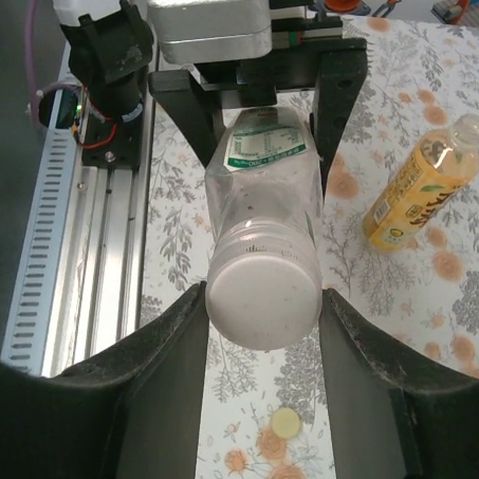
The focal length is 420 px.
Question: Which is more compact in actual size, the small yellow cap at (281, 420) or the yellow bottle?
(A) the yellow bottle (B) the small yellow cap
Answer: (B) the small yellow cap

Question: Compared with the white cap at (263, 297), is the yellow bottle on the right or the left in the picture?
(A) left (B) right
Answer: (B) right

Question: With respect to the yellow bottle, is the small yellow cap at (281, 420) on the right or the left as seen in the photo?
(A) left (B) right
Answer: (A) left

